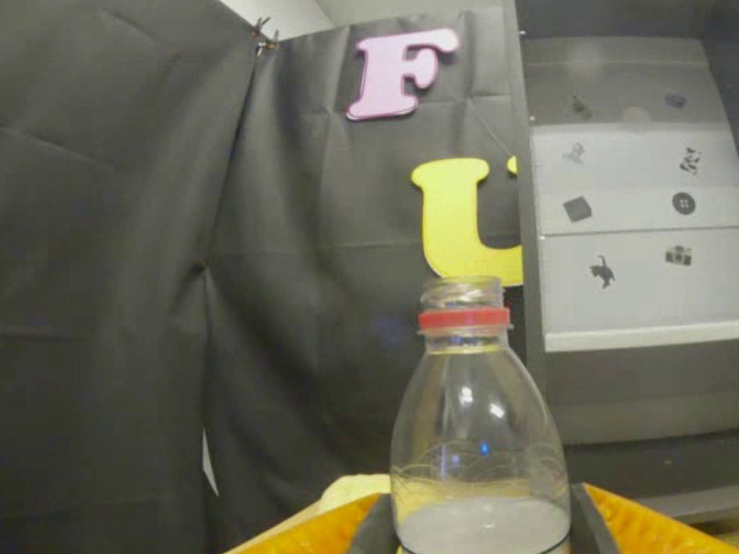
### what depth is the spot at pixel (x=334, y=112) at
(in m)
about 1.076m

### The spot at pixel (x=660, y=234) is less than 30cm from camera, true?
no

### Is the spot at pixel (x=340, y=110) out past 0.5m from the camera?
yes

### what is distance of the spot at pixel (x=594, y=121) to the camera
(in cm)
about 64.8cm

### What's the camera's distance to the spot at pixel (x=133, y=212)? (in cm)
about 87.0cm

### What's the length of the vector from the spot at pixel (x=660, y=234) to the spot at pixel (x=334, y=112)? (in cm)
about 85.6cm

